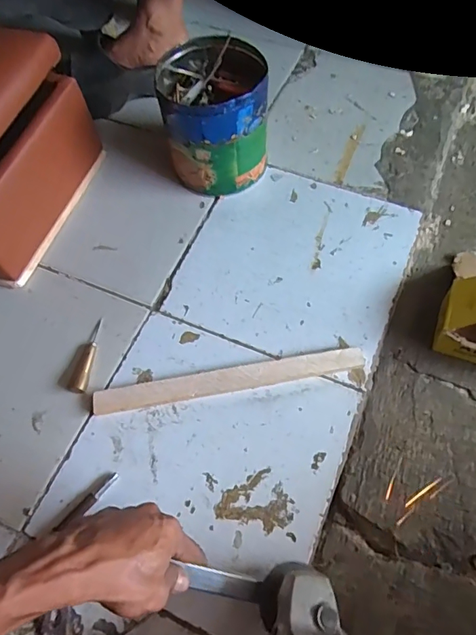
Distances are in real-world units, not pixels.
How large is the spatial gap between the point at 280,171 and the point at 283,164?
0.017 m

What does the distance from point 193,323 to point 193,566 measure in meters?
0.285

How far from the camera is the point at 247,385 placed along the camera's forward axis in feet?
1.820

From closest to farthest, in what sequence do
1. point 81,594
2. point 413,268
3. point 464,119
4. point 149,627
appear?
point 81,594
point 149,627
point 413,268
point 464,119

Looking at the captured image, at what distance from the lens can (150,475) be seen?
0.519m

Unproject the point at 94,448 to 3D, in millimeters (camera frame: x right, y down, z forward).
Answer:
(-168, 153, 536)

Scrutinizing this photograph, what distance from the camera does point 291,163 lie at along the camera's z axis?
72.2 cm

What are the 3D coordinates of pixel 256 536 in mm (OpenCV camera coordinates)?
(20, 232, 485)

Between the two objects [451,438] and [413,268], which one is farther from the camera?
[413,268]

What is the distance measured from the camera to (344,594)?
467 mm

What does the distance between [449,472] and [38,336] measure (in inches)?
20.85

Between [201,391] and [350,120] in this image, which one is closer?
[201,391]

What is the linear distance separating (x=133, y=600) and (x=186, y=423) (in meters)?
0.215

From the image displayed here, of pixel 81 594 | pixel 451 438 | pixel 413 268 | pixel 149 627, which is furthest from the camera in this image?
pixel 413 268

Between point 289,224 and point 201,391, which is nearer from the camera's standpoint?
point 201,391

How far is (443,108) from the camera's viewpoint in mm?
762

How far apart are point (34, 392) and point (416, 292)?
516mm

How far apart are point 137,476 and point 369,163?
562 millimetres

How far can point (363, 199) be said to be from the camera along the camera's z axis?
68.2cm

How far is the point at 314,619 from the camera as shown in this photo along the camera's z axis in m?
0.379

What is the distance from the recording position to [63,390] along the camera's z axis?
56.8 cm

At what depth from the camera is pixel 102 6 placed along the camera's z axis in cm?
77.6

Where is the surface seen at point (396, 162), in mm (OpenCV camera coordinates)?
(247, -242, 716)
